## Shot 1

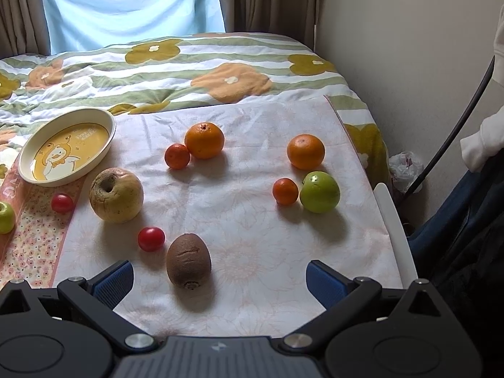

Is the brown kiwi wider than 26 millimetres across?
Yes
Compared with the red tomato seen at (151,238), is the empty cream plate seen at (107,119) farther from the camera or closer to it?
Farther
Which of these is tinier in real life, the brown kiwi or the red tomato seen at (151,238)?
The red tomato
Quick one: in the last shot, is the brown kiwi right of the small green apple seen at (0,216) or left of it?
Right
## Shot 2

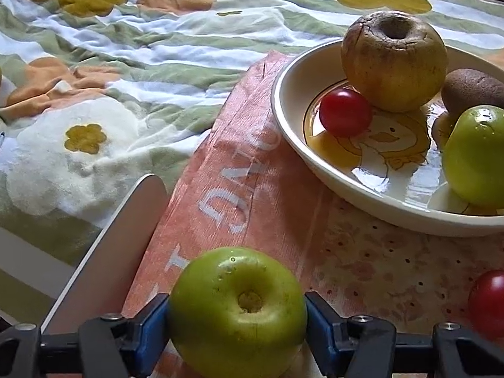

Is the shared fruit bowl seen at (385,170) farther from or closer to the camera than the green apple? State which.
Farther
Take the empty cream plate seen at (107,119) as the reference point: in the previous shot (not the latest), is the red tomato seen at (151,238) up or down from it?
Down
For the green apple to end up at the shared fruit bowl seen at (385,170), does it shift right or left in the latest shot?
Right
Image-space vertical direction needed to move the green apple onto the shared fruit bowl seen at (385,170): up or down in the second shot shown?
Up
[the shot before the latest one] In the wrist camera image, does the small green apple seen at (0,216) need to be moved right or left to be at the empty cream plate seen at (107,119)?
Right
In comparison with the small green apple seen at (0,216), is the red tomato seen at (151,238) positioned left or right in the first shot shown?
Right
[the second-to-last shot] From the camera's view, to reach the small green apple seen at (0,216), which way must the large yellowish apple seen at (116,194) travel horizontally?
Left
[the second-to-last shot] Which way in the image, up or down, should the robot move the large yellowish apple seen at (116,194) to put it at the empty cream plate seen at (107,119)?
Up
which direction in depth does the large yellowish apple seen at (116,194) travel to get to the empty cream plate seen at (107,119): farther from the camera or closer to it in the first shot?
Farther
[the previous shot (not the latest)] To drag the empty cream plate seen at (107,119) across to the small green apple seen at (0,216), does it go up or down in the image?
Down
